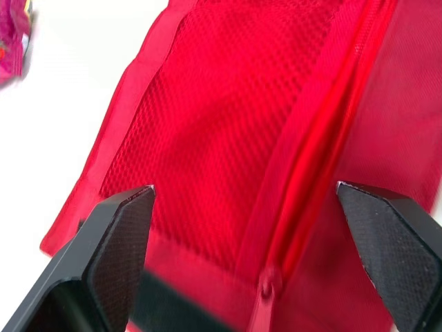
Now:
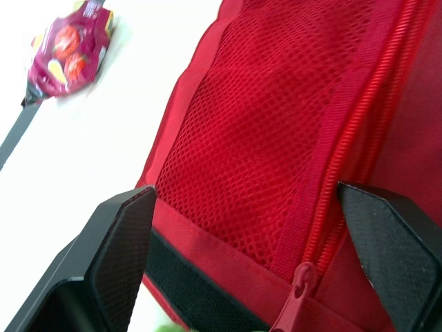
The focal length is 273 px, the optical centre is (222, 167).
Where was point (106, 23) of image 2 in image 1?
[24, 5]
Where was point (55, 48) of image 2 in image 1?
out of view
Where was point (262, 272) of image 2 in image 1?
moved
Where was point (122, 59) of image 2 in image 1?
[65, 45]
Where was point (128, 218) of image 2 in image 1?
on the gripper
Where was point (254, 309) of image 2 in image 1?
moved
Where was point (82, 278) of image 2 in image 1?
on the gripper
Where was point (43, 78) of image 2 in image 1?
out of view
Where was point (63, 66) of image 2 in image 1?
out of view
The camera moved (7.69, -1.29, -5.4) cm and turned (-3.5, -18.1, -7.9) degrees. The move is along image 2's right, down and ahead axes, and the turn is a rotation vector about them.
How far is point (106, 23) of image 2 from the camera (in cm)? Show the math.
Same point in image 1: (24, 5)
Lens distortion: small
Corrected for the turn = (24, 5) rotated by (3.5, 18.1, 7.9) degrees = (150, -11)
Shift in x = 150 - 106 = 44 px
Pixels from centre = 150 - 222 = -72 px
Depth = (focal length * move right - pixels from centre * move ahead) / shift = (273 * 7.69 - (-72) * (-5.4)) / 44 = (2099.37 - 388.8) / 44 = 1710.57 / 44 = 38.9 cm
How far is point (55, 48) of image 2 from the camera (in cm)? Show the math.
Same point in image 1: out of view, so can't triangulate
Estimated depth ~ 37.1 cm
